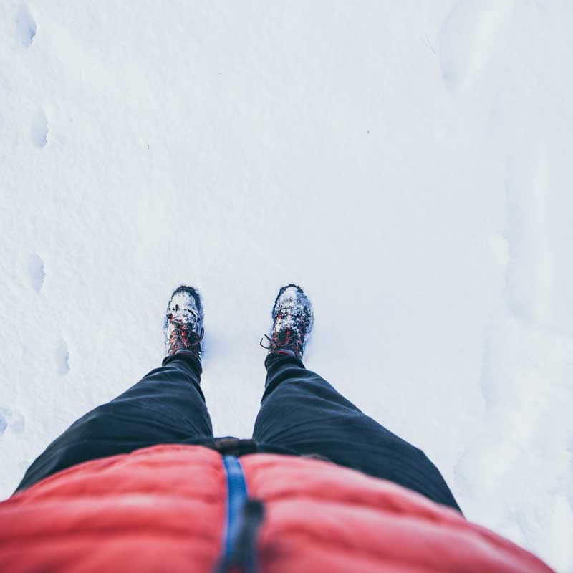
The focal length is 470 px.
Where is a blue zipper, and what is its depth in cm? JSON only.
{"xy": [233, 505], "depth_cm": 44.3}
